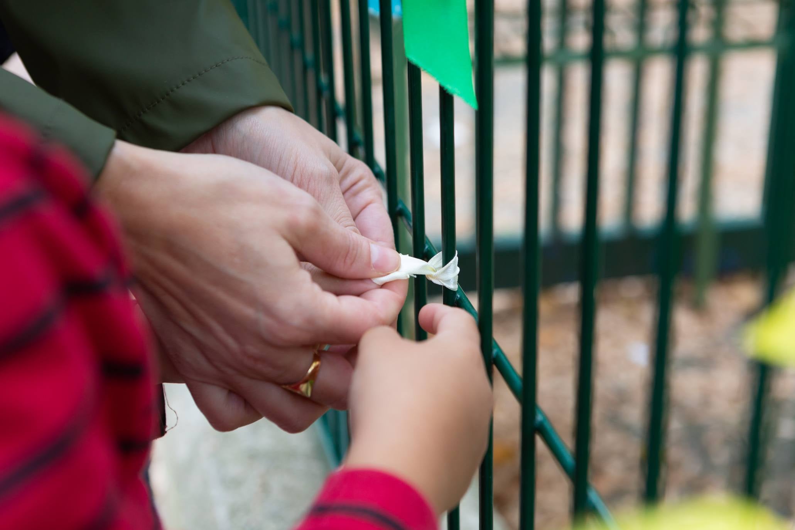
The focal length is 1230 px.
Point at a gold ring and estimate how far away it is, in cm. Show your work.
Pixel: (309, 376)
Opposite edges: (297, 393), (327, 344)
Size in the image = √((327 − 297)² + (393 − 344)²) = 57 px
Actual size ≈ 2.1 cm
Distance = focal length × actual size ÷ size in the image = 1230 × 2.1 ÷ 57 = 45.3 cm
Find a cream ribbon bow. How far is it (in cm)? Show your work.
Pixel: (426, 270)
Opposite edges: (373, 278), (460, 269)
Size in the image = √((460 − 373)² + (278 − 269)²) = 87 px
Actual size ≈ 3.2 cm
Distance = focal length × actual size ÷ size in the image = 1230 × 3.2 ÷ 87 = 45.2 cm
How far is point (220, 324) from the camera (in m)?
0.426
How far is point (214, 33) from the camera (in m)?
0.500
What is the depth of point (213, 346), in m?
0.436
